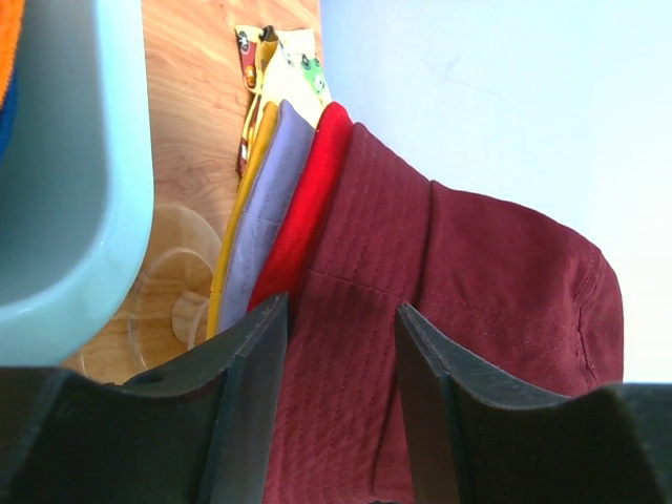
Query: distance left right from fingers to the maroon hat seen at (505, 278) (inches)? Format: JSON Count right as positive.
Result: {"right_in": 2.7}
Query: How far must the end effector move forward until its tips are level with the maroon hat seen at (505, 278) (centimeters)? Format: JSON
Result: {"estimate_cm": 2.3}
